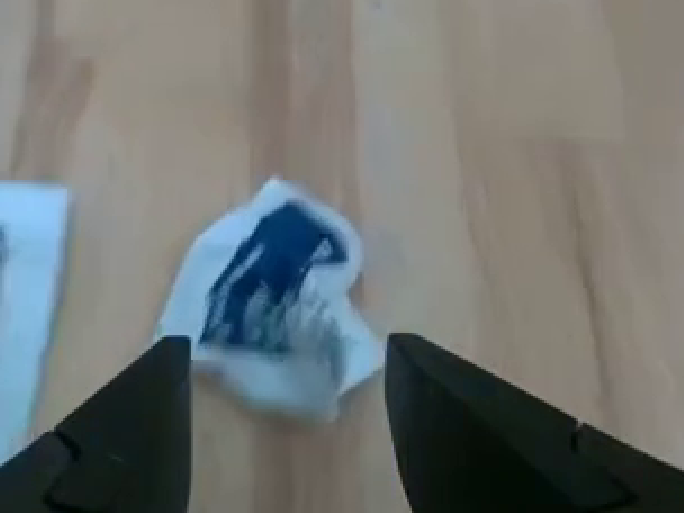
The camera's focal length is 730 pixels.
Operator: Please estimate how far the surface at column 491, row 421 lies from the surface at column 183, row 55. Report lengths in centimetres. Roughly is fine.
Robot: The Euclidean distance from the surface at column 491, row 421 to the surface at column 183, row 55 measures 11cm.
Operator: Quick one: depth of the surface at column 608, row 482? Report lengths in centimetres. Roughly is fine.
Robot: The estimated depth of the surface at column 608, row 482 from the camera is 7cm.
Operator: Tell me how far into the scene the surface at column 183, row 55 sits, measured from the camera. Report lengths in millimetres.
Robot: Measured from the camera, the surface at column 183, row 55 is 153mm away.
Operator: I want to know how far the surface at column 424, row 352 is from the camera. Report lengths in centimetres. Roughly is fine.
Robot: Looking through the camera, the surface at column 424, row 352 is about 10cm away.
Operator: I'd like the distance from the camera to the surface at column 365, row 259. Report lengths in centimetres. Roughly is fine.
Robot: The z-distance from the camera to the surface at column 365, row 259 is 15cm.
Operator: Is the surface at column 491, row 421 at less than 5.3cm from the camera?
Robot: No.
